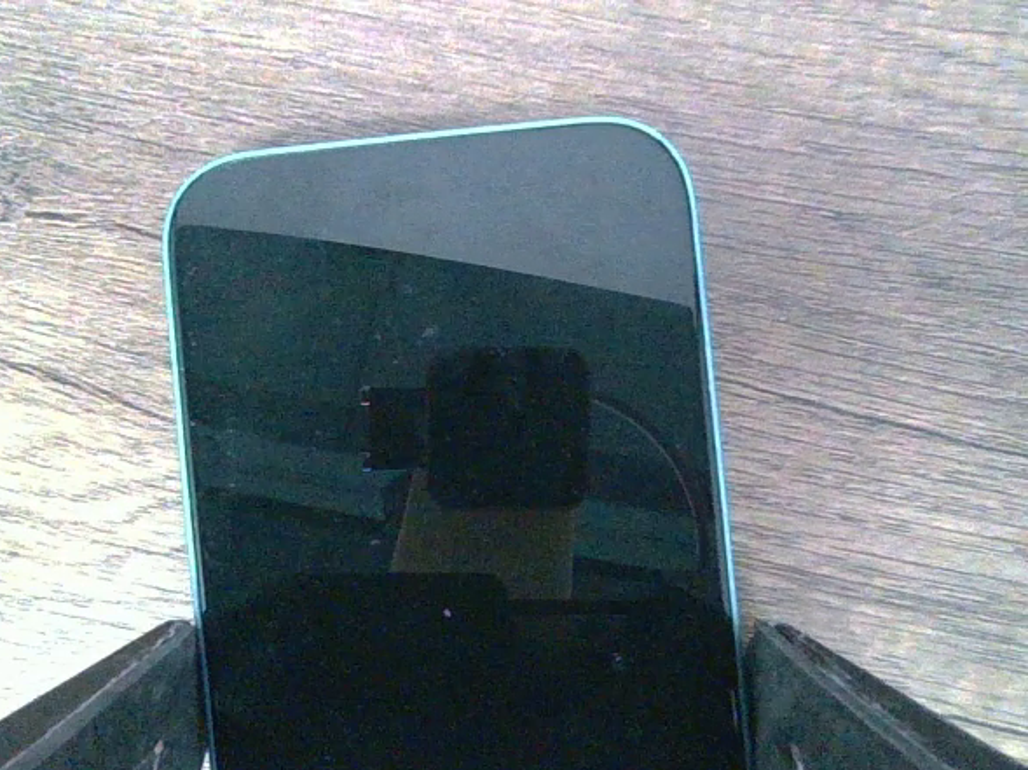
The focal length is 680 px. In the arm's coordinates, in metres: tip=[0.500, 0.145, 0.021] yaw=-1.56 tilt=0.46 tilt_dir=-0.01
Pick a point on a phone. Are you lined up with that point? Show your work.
Phone: pixel (452, 446)
Spot straight below the gripper: (477, 664)
Offset right in the image ~ -0.003 m
Offset up in the image ~ 0.030 m
Image right, in the arm's axes = (cos(yaw), sin(yaw)) = (cos(-1.56), sin(-1.56)) = (0.011, -1.000)
Image up, in the arm's axes = (-sin(yaw), cos(yaw)) = (1.000, 0.011)
Move = offset right * image right + offset up * image up = -0.003 * (0.011, -1.000) + 0.030 * (1.000, 0.011) = (0.030, 0.003) m
Goal = tip + move = (0.500, 0.145) + (0.030, 0.003) = (0.530, 0.148) m
Distance to move = sqrt(0.030**2 + 0.003**2) = 0.030 m
Lined up (within 0.02 m)? 0.030 >= 0.02, so no
